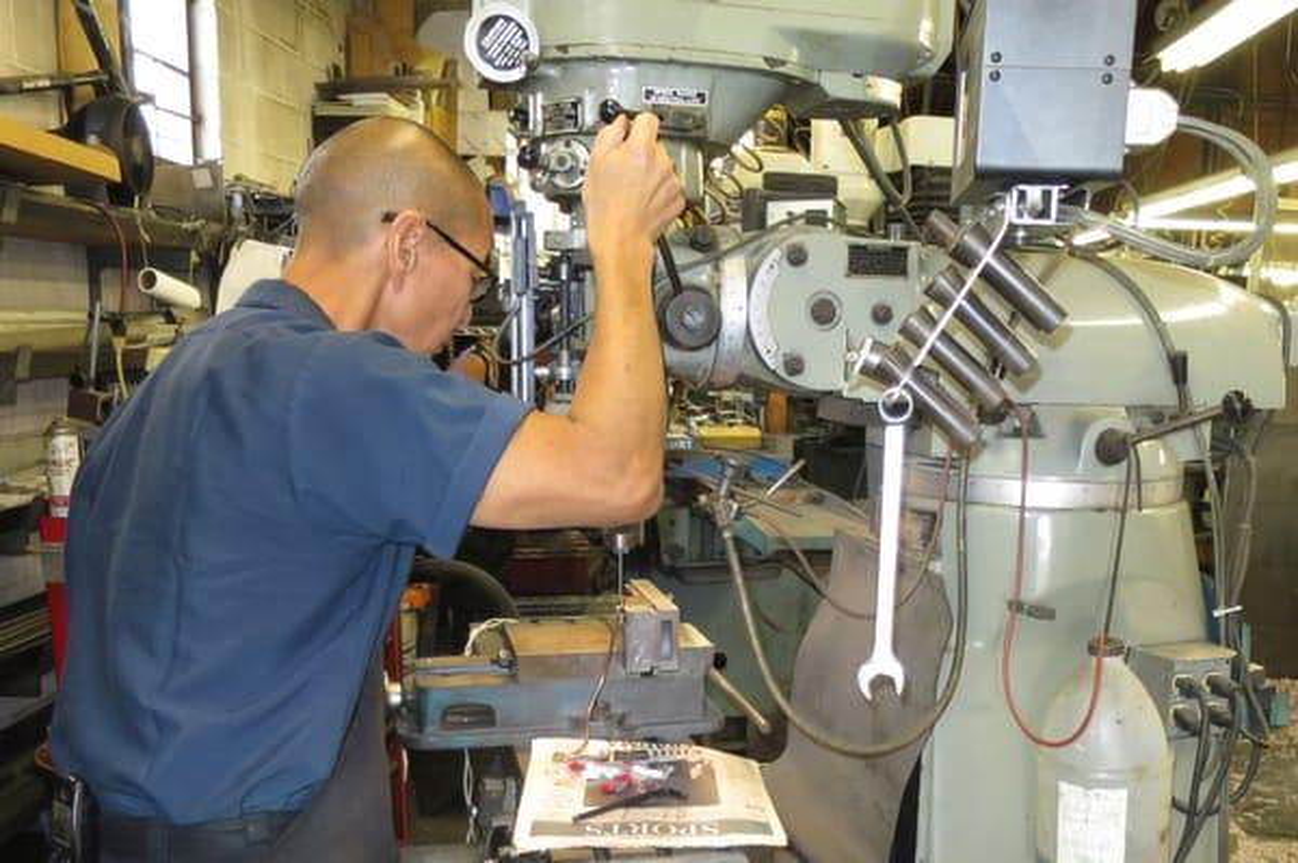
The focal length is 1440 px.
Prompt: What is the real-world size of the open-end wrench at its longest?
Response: 0.35 meters

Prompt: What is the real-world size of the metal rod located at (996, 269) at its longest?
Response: 0.18 meters

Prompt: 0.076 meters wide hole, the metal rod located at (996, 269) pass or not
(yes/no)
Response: yes

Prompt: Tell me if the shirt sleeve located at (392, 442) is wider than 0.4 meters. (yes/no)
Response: no

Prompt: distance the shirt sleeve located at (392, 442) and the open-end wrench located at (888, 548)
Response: 0.57 meters

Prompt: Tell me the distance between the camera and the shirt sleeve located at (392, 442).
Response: 1.45 meters

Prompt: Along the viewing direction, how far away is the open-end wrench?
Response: 1.62 meters

